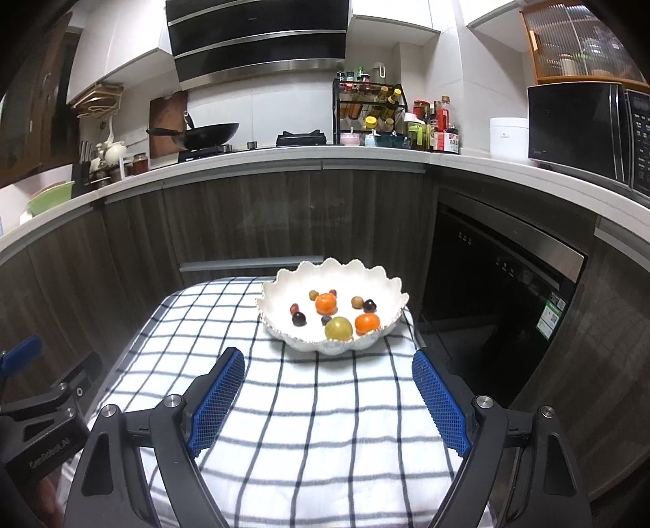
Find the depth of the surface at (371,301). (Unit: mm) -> Roughly 507 mm from the viewpoint.
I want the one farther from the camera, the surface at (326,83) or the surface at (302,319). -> I'd go with the surface at (326,83).
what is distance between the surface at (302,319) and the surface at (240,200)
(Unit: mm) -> ~531 mm
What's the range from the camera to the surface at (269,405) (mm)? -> It's 324 mm away.
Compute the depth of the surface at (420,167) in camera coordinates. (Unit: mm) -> 768 mm or so.
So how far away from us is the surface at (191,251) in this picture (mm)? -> 863 mm or so.
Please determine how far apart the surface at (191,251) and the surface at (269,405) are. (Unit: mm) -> Around 758 mm, point to point.
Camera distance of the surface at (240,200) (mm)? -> Around 791 mm.
